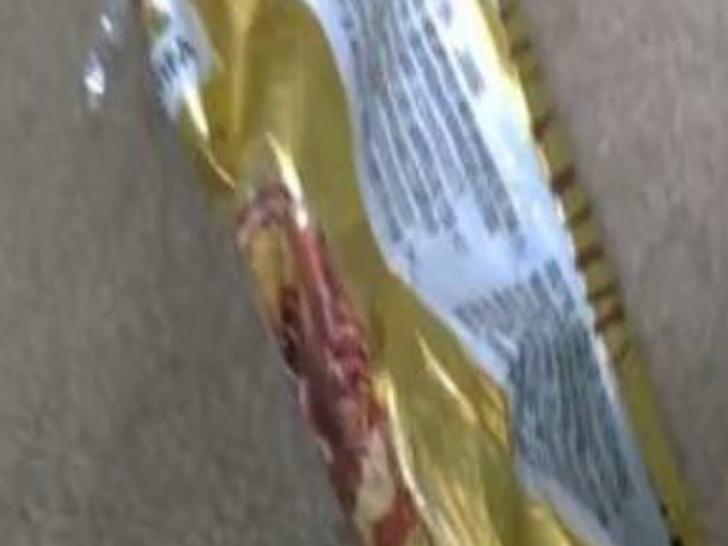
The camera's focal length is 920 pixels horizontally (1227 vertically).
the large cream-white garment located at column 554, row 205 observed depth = not found
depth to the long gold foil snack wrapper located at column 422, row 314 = 141 millimeters
